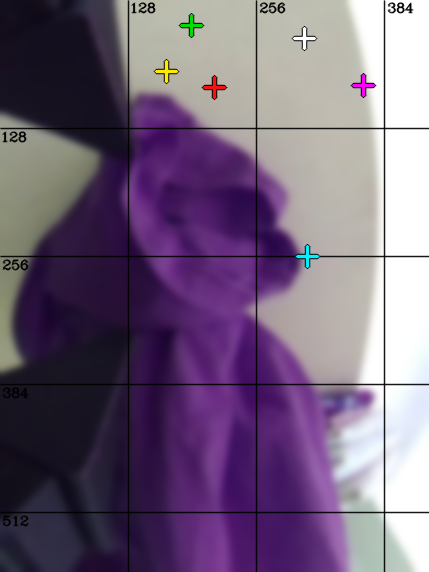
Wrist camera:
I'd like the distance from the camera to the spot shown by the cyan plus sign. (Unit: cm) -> 29.9
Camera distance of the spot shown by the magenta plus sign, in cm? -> 21.9
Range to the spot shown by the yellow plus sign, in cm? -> 18.1
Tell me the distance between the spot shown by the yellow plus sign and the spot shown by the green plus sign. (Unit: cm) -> 4.7
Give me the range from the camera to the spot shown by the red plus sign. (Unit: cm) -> 19.6
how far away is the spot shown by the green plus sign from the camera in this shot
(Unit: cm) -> 16.5
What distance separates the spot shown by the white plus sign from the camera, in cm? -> 18.6
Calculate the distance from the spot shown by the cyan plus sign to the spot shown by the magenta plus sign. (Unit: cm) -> 19.0
